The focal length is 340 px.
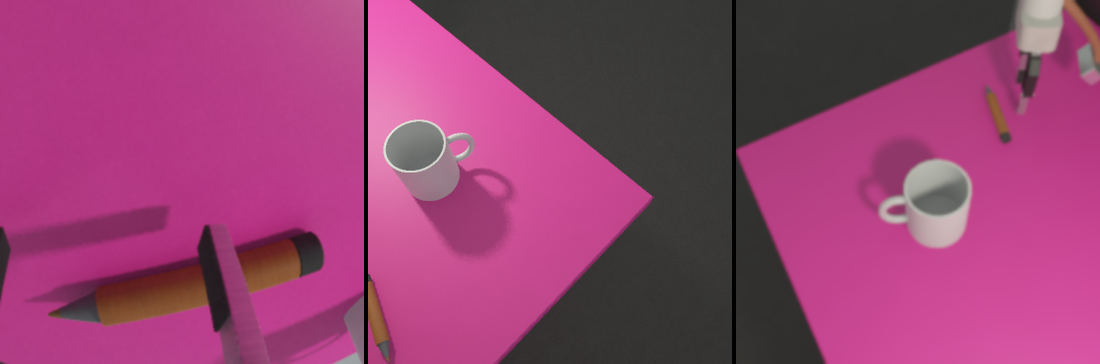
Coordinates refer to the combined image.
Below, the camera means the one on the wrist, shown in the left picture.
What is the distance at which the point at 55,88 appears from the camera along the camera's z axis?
0.08 metres

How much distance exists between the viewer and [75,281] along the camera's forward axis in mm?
134

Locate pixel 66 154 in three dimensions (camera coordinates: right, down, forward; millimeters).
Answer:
(-32, -8, 91)

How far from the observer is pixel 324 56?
9.0cm

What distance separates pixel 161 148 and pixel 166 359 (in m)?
0.18

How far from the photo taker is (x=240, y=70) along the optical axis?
87mm

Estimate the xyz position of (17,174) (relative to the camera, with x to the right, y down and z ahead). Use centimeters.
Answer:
(-4.8, -0.2, 9.2)

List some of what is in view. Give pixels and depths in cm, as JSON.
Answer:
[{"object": "marker", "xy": [190, 284], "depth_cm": 12.9}]

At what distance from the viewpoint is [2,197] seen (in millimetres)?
96

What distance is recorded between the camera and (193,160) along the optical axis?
103 millimetres

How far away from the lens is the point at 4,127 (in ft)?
0.26

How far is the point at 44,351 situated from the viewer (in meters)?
0.18
